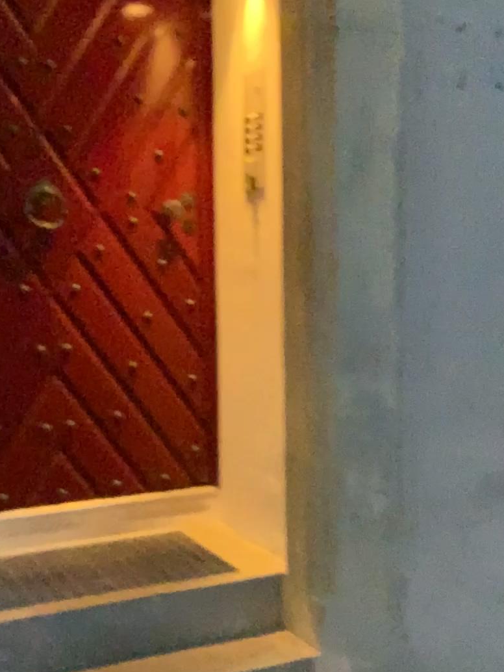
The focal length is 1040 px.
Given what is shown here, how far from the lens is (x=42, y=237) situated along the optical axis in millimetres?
3409

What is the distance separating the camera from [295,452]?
2.94 m

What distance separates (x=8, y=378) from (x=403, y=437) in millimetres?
1285

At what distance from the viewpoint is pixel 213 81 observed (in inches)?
137

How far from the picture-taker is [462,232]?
3091mm

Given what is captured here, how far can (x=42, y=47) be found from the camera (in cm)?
338

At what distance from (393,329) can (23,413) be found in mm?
1250

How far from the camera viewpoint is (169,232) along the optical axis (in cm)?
361

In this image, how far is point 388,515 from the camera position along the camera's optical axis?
304 cm

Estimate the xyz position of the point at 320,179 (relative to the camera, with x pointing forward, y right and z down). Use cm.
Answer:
(288, 18, -42)

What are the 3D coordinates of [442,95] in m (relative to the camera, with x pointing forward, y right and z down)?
(3.04, 0.53, -0.67)

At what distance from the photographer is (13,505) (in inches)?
135

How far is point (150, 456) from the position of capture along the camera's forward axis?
3609 mm

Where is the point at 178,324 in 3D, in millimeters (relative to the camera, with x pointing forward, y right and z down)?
(3640, -253, -37)

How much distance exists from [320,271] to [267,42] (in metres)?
0.72
